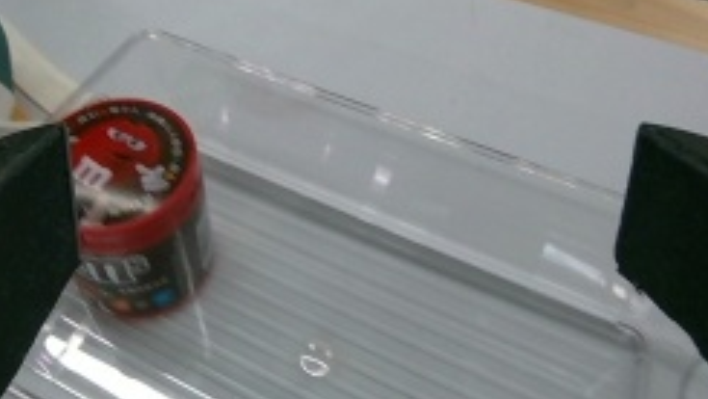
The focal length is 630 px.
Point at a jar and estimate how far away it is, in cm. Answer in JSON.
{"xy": [137, 203], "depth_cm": 22.5}
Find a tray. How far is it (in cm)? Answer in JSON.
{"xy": [492, 198], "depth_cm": 32.5}
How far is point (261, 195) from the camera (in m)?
0.324
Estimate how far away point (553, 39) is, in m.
0.408
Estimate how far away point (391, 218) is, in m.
0.315
